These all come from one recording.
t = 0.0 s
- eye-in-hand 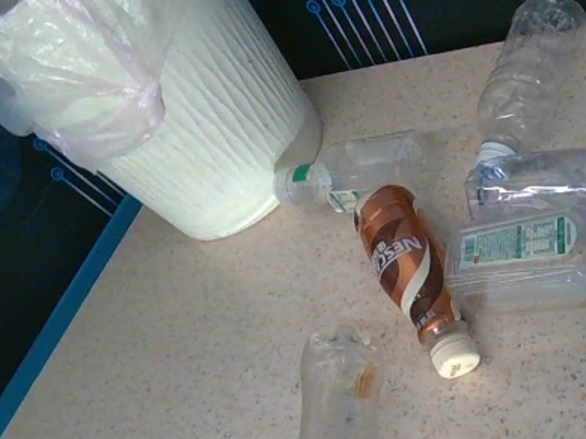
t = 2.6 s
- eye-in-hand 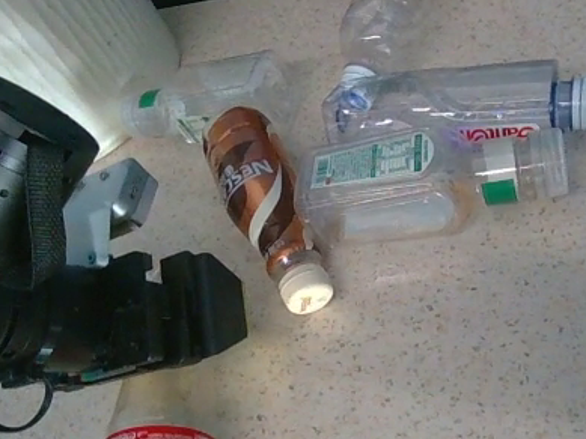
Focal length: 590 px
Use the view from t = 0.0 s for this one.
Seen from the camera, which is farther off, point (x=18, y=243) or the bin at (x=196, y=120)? Between point (x=18, y=243) and the bin at (x=196, y=120), the more distant from the lens is point (x=18, y=243).
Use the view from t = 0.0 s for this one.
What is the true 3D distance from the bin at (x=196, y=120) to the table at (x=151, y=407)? From the bin at (x=196, y=120) to the table at (x=151, y=407) it is 11.0 inches.
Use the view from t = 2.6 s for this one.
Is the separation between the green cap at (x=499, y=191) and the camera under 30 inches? yes
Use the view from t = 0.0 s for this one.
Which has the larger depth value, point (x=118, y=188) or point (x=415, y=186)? Measured from the camera, the farther of point (x=118, y=188) and point (x=415, y=186) is point (x=118, y=188).
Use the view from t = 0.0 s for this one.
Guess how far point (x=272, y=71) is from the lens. Point (x=272, y=71) lies at roughly 24.3 inches from the camera.
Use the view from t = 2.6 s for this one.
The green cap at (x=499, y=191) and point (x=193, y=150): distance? A straight line from the green cap at (x=499, y=191) to point (x=193, y=150) would be 11.7 inches long.
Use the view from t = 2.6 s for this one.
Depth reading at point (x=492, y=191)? The distance between the lens and point (x=492, y=191) is 13.3 inches.
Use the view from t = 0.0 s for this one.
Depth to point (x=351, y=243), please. The distance from the camera to point (x=351, y=243) is 21.8 inches.
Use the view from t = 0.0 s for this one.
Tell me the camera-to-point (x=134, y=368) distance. Measured from the camera, point (x=134, y=368) is 24.6 inches away.
